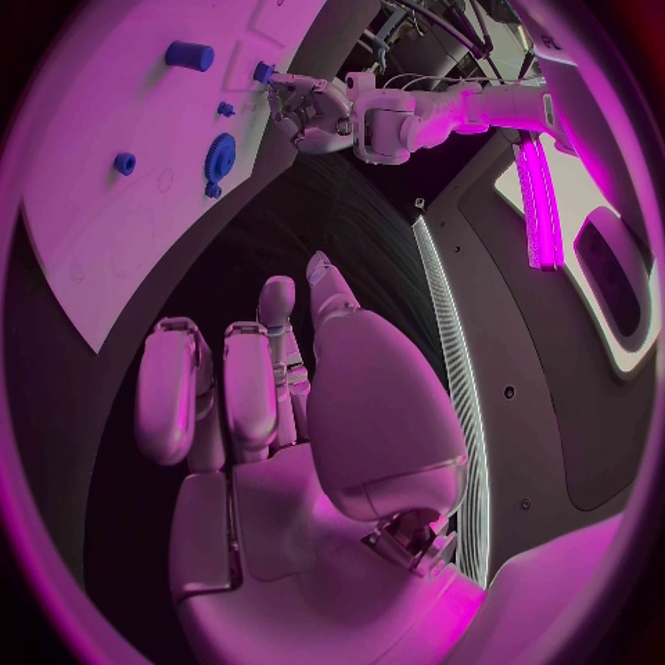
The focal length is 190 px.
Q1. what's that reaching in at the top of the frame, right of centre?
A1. a robot arm

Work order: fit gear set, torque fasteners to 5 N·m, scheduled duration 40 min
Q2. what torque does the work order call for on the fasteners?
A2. The work order calls for 5 N·m.

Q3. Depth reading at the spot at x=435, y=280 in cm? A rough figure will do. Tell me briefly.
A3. Maybe 188 cm.

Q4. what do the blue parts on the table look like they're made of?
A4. They look like they're made of plastic.

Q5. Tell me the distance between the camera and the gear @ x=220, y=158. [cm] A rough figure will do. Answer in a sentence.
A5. It's 18 cm away.

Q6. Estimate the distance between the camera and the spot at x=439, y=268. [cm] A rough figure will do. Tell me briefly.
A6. Close to 192 cm.

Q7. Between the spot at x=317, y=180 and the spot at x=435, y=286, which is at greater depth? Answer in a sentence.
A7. The spot at x=435, y=286 is the more distant one.

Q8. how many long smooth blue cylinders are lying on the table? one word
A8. One

